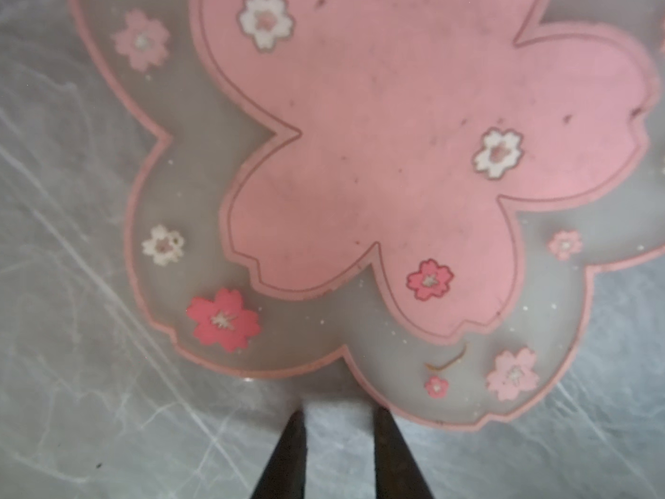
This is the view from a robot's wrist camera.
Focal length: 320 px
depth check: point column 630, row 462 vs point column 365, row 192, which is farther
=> Point column 630, row 462
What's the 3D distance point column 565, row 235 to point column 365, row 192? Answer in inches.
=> 2.0 in
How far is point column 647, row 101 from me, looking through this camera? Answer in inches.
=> 2.7 in
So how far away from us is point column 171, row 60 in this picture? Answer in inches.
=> 2.8 in
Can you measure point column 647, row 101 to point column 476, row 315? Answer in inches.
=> 2.3 in
